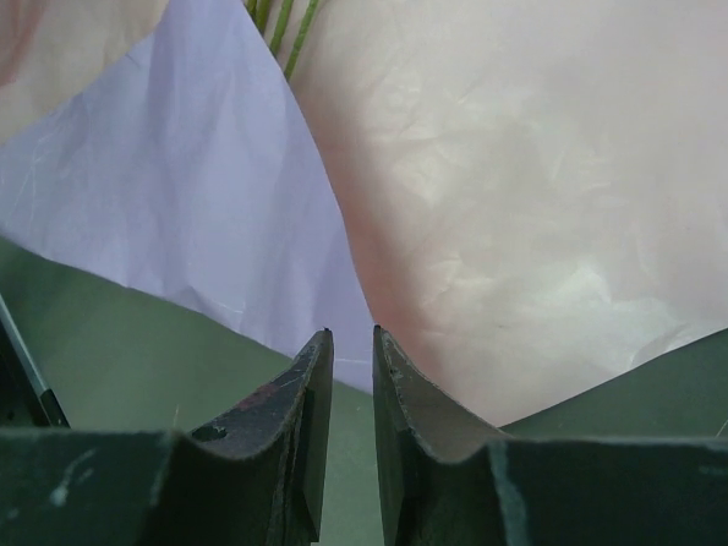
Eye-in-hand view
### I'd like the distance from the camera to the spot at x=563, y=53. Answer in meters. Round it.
~0.24 m

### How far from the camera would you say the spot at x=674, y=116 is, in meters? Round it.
~0.21 m

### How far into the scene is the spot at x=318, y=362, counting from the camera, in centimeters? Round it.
~11 cm

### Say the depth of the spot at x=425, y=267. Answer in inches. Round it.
~10 in

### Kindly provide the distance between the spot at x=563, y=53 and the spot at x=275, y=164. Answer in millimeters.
~160 mm

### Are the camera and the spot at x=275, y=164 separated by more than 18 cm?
yes

